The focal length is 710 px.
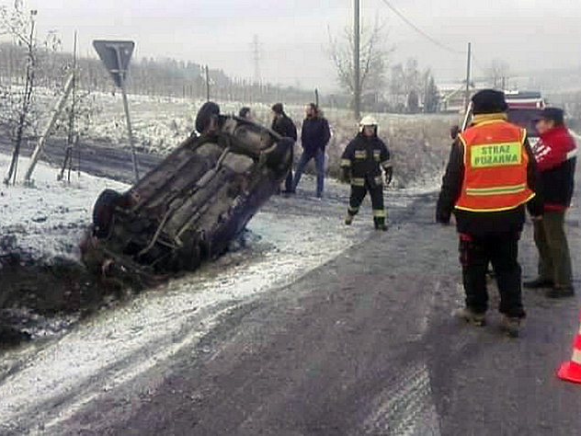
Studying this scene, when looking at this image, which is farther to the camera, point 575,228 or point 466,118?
point 466,118

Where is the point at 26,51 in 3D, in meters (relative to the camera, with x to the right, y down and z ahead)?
(-3.62, -2.29, 9.56)

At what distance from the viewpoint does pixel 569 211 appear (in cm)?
1195

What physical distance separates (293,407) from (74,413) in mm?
1234

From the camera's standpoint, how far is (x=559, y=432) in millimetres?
3749

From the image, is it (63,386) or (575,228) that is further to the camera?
(575,228)

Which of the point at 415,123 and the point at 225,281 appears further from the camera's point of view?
the point at 415,123

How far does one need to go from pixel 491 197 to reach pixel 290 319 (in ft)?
5.77

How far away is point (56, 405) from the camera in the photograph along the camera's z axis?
160 inches

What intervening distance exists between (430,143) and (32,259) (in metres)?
19.7

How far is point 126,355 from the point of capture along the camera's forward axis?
483cm

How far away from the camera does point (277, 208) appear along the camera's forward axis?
11.2 metres

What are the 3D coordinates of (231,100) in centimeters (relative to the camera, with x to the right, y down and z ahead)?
(-431, -852, 5130)

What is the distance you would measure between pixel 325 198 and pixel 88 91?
4.62m

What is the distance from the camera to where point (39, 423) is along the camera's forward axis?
384cm

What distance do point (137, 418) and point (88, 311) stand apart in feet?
9.13

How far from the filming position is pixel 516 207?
508 cm

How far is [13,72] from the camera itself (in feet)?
40.1

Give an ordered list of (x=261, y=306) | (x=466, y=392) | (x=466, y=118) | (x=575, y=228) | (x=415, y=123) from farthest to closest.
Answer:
(x=415, y=123)
(x=466, y=118)
(x=575, y=228)
(x=261, y=306)
(x=466, y=392)

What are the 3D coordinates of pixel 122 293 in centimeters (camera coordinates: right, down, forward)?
(-164, 74, 687)

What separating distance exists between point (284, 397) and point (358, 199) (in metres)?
5.93

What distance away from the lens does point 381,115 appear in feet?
146

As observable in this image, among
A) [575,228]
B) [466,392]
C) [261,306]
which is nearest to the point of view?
[466,392]
